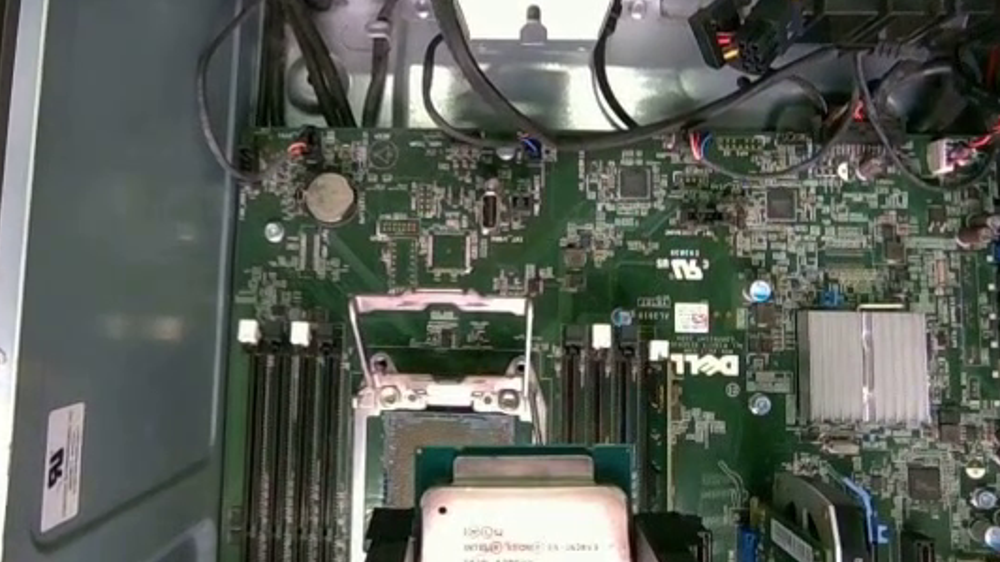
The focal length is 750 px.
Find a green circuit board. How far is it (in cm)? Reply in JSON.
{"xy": [671, 275], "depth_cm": 29.5}
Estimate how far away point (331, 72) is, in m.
0.324
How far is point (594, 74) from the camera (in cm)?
31.8
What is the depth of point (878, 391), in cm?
27.5
